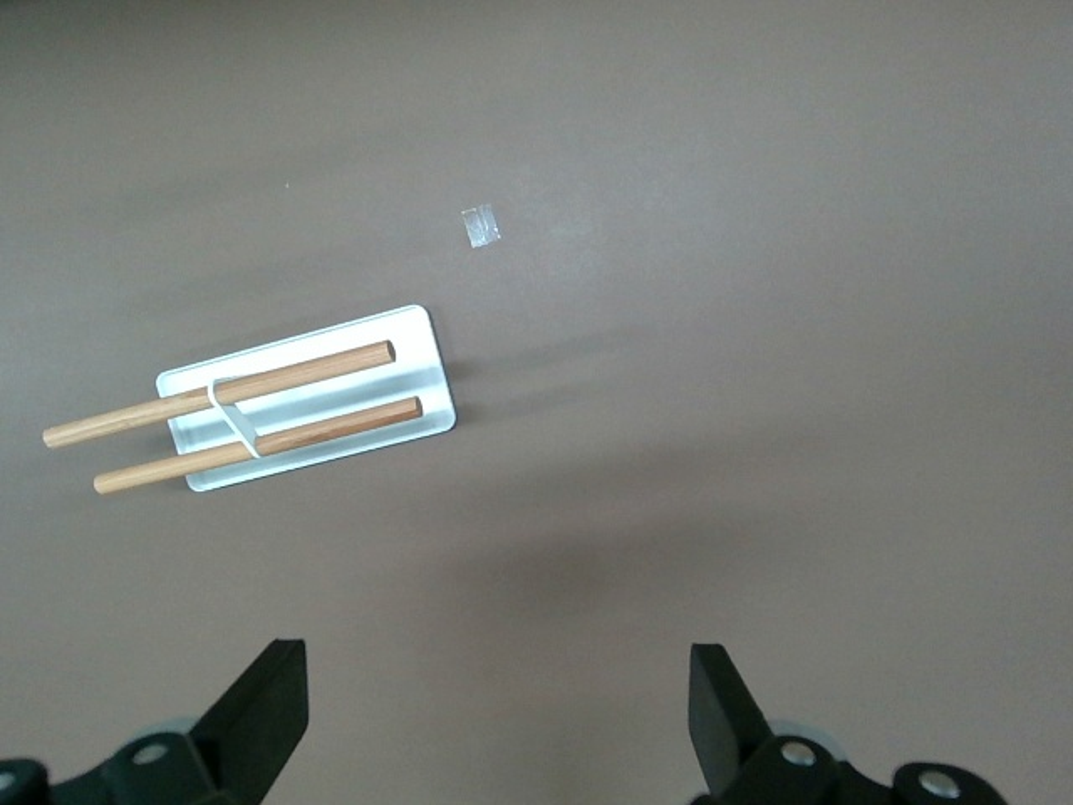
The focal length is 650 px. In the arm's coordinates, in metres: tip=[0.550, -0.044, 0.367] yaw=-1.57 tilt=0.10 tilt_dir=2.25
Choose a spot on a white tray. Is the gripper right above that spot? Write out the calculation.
White tray: at (414, 376)
Where the gripper would land: (564, 417)
Gap right in the image ≈ -0.120 m
Gap up in the image ≈ 0.036 m
Image right, in the arm's axes = (cos(yaw), sin(yaw)) = (cos(-1.57), sin(-1.57)) = (0.001, -1.000)
Image up, in the arm's axes = (-sin(yaw), cos(yaw)) = (1.000, 0.001)
Move = gap right × image right + gap up × image up = -0.120 × (0.001, -1.000) + 0.036 × (1.000, 0.001) = (0.036, 0.120) m
Goal = tip + move = (0.550, -0.044) + (0.036, 0.120) = (0.586, 0.076) m
Distance to move = √(0.036² + 0.120²) = 0.125 m
Lined up (within 0.02 m)? 0.125 ≥ 0.02, so no
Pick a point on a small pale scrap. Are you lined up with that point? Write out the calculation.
Small pale scrap: at (482, 227)
Where the gripper would land: (564, 417)
Gap right in the image ≈ -0.063 m
Gap up in the image ≈ 0.154 m
Image right, in the arm's axes = (cos(yaw), sin(yaw)) = (cos(-1.57), sin(-1.57)) = (0.001, -1.000)
Image up, in the arm's axes = (-sin(yaw), cos(yaw)) = (1.000, 0.001)
Move = gap right × image right + gap up × image up = -0.063 × (0.001, -1.000) + 0.154 × (1.000, 0.001) = (0.154, 0.063) m
Goal = tip + move = (0.550, -0.044) + (0.154, 0.063) = (0.704, 0.019) m
Distance to move = √(0.154² + 0.063²) = 0.166 m
Lined up (within 0.02 m)? 0.166 ≥ 0.02, so no
